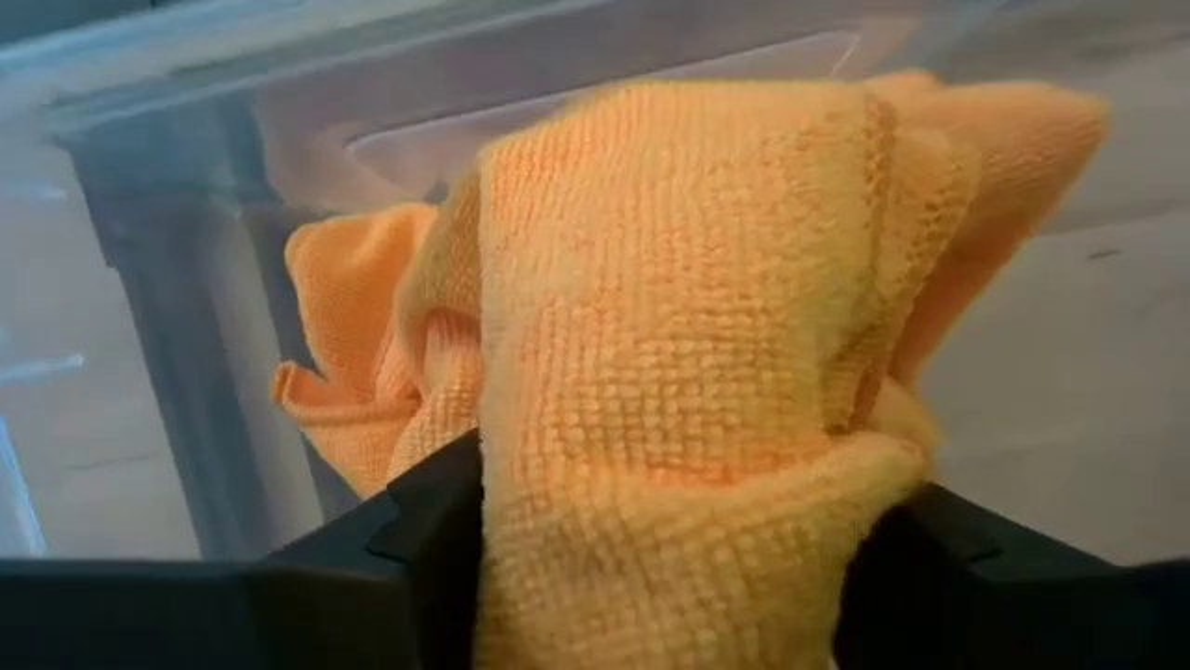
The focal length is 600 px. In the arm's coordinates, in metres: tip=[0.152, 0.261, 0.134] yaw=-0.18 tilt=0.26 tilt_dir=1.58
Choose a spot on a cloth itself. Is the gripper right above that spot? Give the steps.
Cloth itself: pixel (675, 294)
Where the gripper would land: (654, 445)
Error right in the image ≈ 0.001 m
Error up in the image ≈ 0.028 m
Image right, in the arm's axes = (cos(yaw), sin(yaw)) = (cos(-0.18), sin(-0.18)) = (0.984, -0.179)
Image up, in the arm's axes = (-sin(yaw), cos(yaw)) = (0.179, 0.984)
Move = error right × image right + error up × image up = 0.001 × (0.984, -0.179) + 0.028 × (0.179, 0.984) = (0.006, 0.027) m
Goal = tip + move = (0.152, 0.261) + (0.006, 0.027) = (0.158, 0.288) m
Length of the move = √(0.006² + 0.027²) = 0.028 m
Lined up (within 0.02 m)? 0.028 ≥ 0.02, so no
